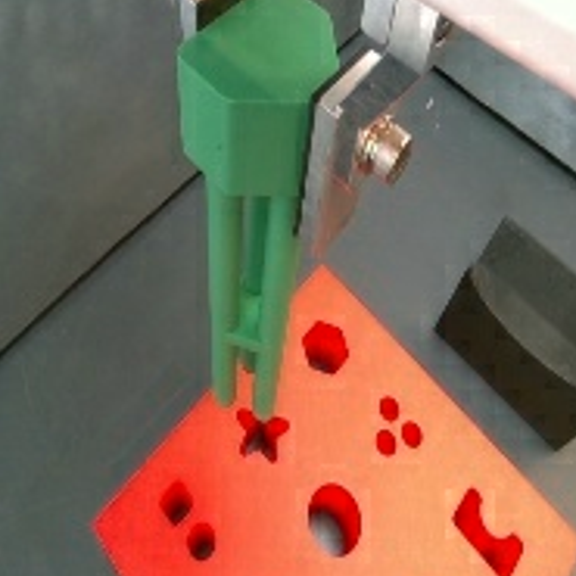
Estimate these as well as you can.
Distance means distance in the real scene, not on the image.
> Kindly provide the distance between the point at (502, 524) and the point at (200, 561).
~20.1 cm
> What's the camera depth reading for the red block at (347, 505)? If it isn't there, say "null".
~35.0 cm
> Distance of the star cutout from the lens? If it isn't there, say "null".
~38.1 cm
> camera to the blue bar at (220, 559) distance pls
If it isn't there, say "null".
null
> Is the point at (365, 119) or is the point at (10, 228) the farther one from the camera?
the point at (10, 228)
